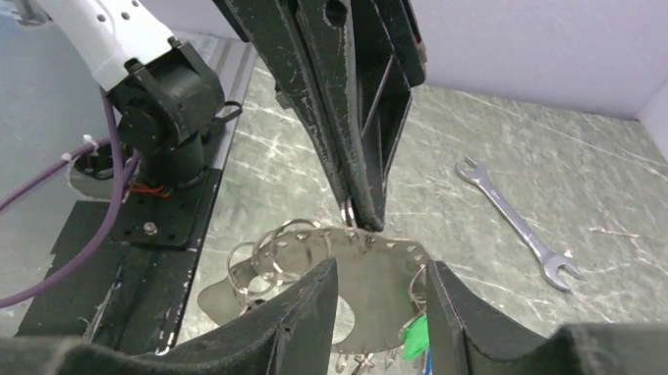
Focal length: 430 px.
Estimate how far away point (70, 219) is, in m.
0.42
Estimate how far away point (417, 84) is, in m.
0.21
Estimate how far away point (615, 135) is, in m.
0.75
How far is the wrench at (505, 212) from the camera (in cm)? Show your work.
Physical size ≈ 19.7 cm
Edges: (459, 163), (558, 269)
Size in the image = √((558 - 459)² + (269 - 163)²) = 145 px
Distance from the camera = focal length · physical size / size in the image = 430 · 19.7 / 145 = 58.4 cm
